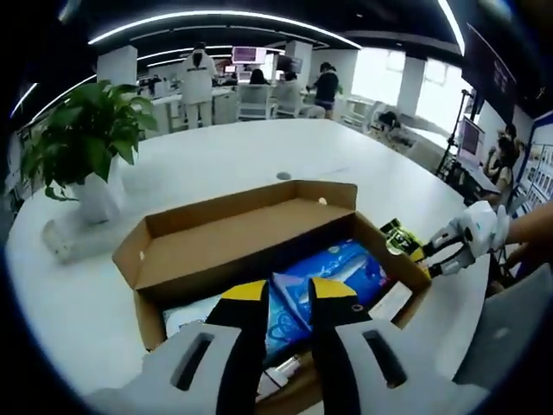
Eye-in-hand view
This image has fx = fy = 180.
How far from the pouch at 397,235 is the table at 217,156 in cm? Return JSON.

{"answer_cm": 53.8}

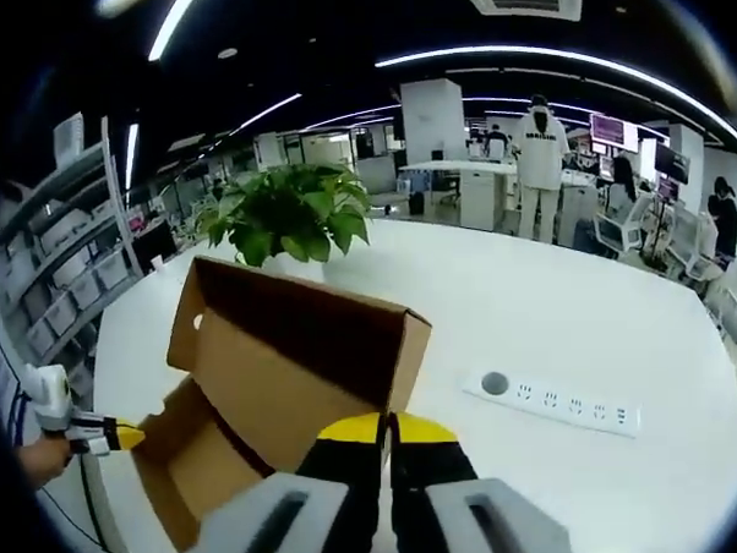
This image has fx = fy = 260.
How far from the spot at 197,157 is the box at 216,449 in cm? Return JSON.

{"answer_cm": 676.6}

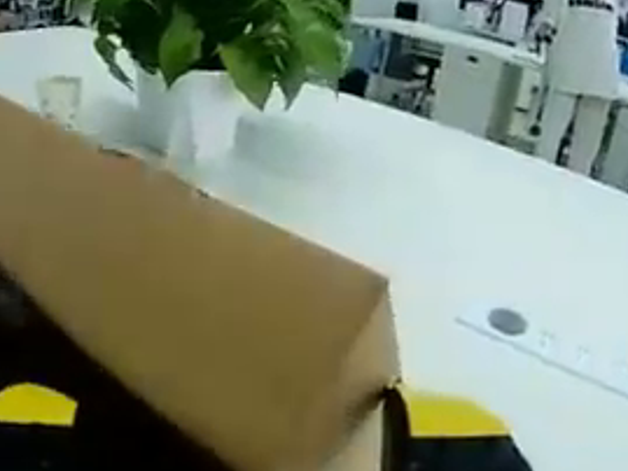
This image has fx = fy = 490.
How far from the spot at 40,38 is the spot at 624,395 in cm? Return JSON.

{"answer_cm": 162.8}

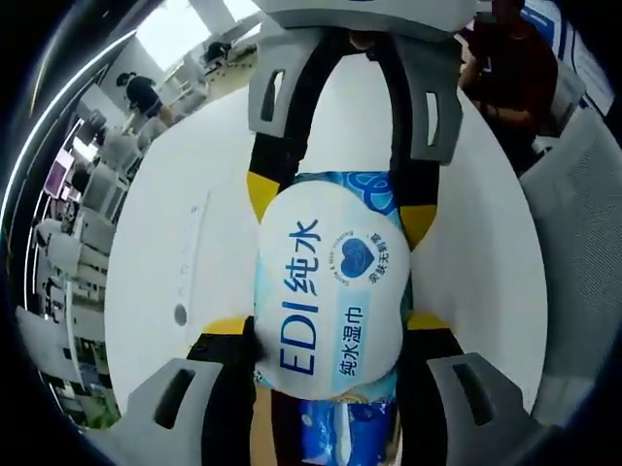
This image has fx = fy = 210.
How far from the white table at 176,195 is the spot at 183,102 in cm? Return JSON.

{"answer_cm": 191.9}

